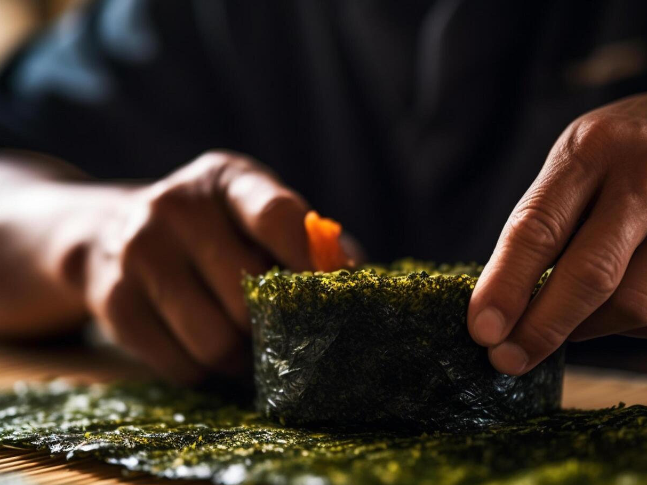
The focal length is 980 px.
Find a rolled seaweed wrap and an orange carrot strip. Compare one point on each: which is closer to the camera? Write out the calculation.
Rolled seaweed wrap: at (384, 351), depth ≈ 26.3 cm
Orange carrot strip: at (325, 243), depth ≈ 30.1 cm
Comparison: 26.3 < 30.1
Closer: rolled seaweed wrap
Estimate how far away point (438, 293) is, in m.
0.258
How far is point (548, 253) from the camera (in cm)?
25.0
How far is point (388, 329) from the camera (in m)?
0.261
